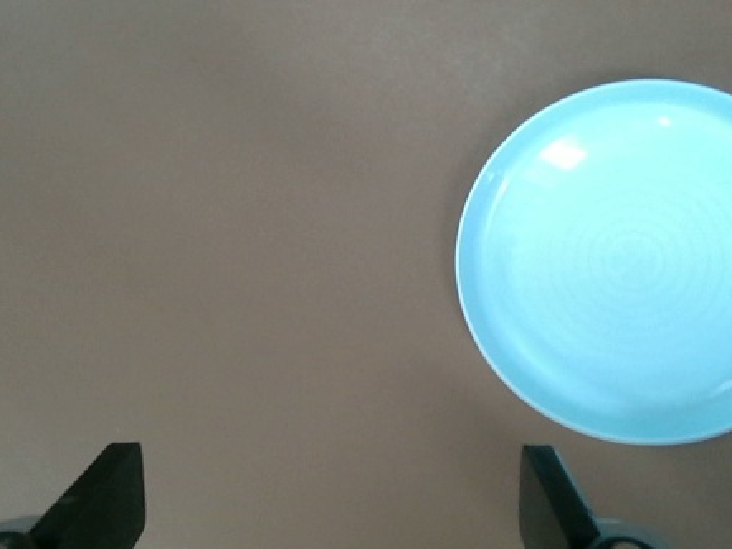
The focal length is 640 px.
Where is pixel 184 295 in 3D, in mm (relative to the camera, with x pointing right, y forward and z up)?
(-122, 432, -13)

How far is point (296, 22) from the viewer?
38.5 centimetres

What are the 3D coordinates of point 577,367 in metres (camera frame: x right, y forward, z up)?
(0.116, 0.352, -0.051)

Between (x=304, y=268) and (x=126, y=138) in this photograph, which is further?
(x=126, y=138)

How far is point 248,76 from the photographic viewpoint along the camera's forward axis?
0.40 meters

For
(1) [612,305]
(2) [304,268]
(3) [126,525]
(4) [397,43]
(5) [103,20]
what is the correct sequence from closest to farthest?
1. (3) [126,525]
2. (1) [612,305]
3. (4) [397,43]
4. (2) [304,268]
5. (5) [103,20]

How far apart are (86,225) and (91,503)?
0.37 m

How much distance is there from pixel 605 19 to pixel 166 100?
27.6cm

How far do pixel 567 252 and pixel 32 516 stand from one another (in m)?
0.43

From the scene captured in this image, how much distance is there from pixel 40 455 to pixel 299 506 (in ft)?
0.70

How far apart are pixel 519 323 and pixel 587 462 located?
8.6cm

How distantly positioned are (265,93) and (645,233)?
0.781 ft

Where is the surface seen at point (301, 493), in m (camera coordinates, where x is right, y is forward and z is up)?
(-0.041, 0.420, -0.141)

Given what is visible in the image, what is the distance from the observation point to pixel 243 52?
0.40 meters

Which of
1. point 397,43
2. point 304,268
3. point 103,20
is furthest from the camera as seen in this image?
point 103,20

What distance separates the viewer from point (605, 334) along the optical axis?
34.6 cm

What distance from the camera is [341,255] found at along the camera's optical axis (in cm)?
39.3

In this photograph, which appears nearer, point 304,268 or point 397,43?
point 397,43

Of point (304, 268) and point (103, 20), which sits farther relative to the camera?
point (103, 20)

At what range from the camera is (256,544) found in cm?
43.6

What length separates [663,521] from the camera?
1.151ft

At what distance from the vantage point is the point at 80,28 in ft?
1.43

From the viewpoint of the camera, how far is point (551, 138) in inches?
13.26
